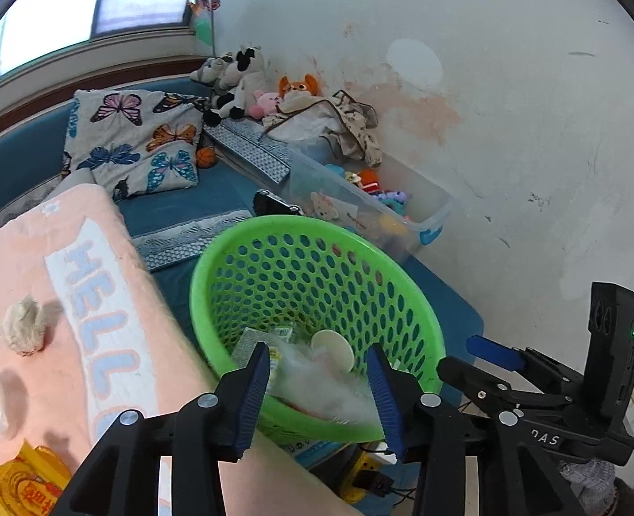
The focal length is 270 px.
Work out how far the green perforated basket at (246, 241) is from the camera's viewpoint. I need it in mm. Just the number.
299
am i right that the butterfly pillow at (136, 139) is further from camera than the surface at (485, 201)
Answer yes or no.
yes
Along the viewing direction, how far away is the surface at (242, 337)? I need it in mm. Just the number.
396
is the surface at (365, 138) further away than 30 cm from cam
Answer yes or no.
yes
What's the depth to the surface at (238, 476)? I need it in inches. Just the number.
5.7
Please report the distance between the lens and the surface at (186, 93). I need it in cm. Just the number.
93.2
